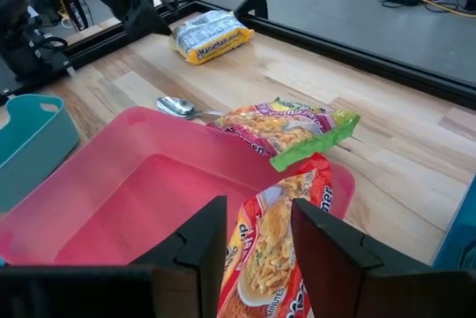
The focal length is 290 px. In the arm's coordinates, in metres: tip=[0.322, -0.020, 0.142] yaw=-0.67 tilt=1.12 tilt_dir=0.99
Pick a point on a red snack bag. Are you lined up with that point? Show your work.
Red snack bag: at (278, 243)
Going straight down, the gripper lands at: (273, 275)
Offset right in the image ~ 0.005 m
Offset up in the image ~ 0.022 m
Image right, in the arm's axes = (cos(yaw), sin(yaw)) = (cos(-0.67), sin(-0.67)) = (0.784, -0.621)
Image up, in the arm's axes = (-sin(yaw), cos(yaw)) = (0.621, 0.784)
Move = offset right * image right + offset up * image up = 0.005 * (0.784, -0.621) + 0.022 * (0.621, 0.784) = (0.018, 0.014) m
Target = tip + move = (0.322, -0.020) + (0.018, 0.014) = (0.340, -0.006) m
Distance to move = sqrt(0.018**2 + 0.014**2) = 0.023 m
Lined up (within 0.02 m)? 0.023 >= 0.02, so no
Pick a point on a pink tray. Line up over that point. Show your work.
Pink tray: at (119, 212)
Going straight down, the gripper lands at: (273, 275)
Offset right in the image ~ -0.165 m
Offset up in the image ~ 0.112 m
Image right, in the arm's axes = (cos(yaw), sin(yaw)) = (cos(-0.67), sin(-0.67)) = (0.784, -0.621)
Image up, in the arm's axes = (-sin(yaw), cos(yaw)) = (0.621, 0.784)
Move = offset right * image right + offset up * image up = -0.165 * (0.784, -0.621) + 0.112 * (0.621, 0.784) = (-0.060, 0.190) m
Target = tip + move = (0.322, -0.020) + (-0.060, 0.190) = (0.262, 0.170) m
Distance to move = sqrt((-0.060)**2 + 0.190**2) = 0.199 m
Lined up before the move (within 0.02 m)? 0.199 >= 0.02, so no
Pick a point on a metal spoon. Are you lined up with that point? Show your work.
Metal spoon: at (179, 108)
Going straight down, the gripper lands at: (273, 275)
Offset right in the image ~ -0.111 m
Offset up in the image ~ 0.261 m
Image right, in the arm's axes = (cos(yaw), sin(yaw)) = (cos(-0.67), sin(-0.67)) = (0.784, -0.621)
Image up, in the arm's axes = (-sin(yaw), cos(yaw)) = (0.621, 0.784)
Move = offset right * image right + offset up * image up = -0.111 * (0.784, -0.621) + 0.261 * (0.621, 0.784) = (0.075, 0.274) m
Target = tip + move = (0.322, -0.020) + (0.075, 0.274) = (0.397, 0.254) m
Distance to move = sqrt(0.075**2 + 0.274**2) = 0.284 m
Lined up (within 0.02 m)? 0.284 >= 0.02, so no
